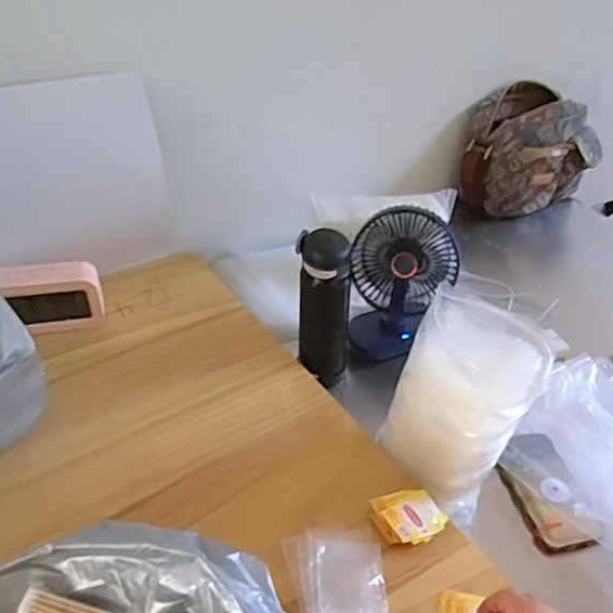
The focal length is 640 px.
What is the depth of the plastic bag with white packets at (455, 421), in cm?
69.9
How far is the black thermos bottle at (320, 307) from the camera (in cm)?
81.3
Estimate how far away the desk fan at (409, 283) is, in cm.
91.5
